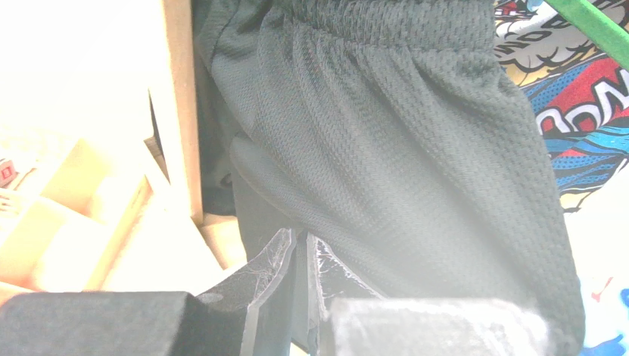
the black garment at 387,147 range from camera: 11.7cm
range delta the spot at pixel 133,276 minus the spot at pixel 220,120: 13.9cm
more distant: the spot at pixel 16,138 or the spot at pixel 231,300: the spot at pixel 16,138
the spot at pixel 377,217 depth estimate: 11.5cm
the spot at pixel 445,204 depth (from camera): 11.1cm
